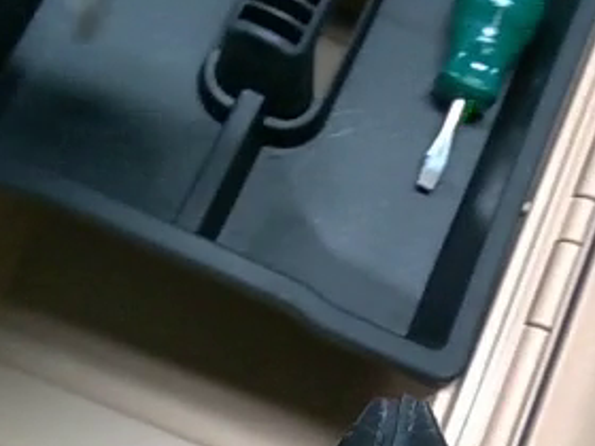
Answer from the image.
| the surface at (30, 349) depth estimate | 42 cm. |
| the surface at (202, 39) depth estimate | 34 cm. |
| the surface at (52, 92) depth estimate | 32 cm. |
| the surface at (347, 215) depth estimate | 32 cm. |
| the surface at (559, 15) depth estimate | 32 cm. |
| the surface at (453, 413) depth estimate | 26 cm. |
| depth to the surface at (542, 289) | 26 cm. |
